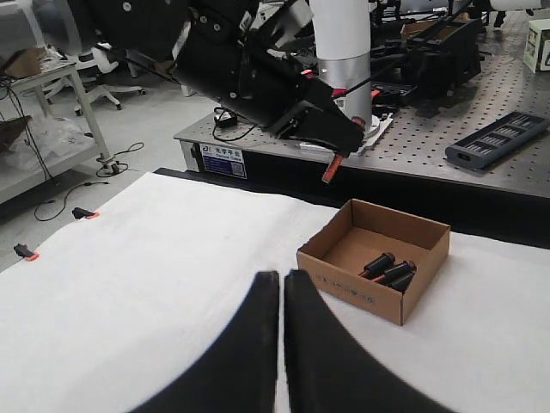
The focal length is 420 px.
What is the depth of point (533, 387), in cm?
40.9
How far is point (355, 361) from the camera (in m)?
0.077
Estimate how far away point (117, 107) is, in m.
3.728
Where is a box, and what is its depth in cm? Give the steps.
Position in the image: (344, 284)
Endpoints: (321, 229), (432, 279)
Size in pixels = √((432 - 321)² + (279 - 229)²) = 122 px
Real size ≈ 15.8 cm
Distance = focal length · real size / size in pixels = 420 · 15.8 / 122 = 54.4 cm
